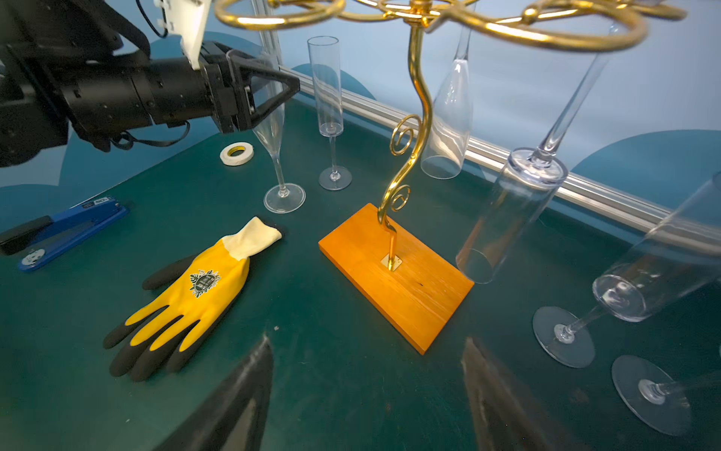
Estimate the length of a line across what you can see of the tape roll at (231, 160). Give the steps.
True size ≈ 7.6 cm
Edge pixels: (220, 157), (252, 151)
Apparent size = √((252 − 220)² + (157 − 151)²) = 33 px
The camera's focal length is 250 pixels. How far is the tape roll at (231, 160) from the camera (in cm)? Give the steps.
Depth = focal length × true size ÷ apparent size = 250 × 7.6 ÷ 33 = 57.6 cm
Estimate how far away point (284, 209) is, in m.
0.486
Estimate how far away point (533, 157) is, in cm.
21.0
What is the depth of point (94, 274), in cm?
40.4
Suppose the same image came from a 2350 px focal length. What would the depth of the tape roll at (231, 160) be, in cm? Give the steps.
Depth = focal length × true size ÷ apparent size = 2350 × 7.6 ÷ 33 = 541.2 cm
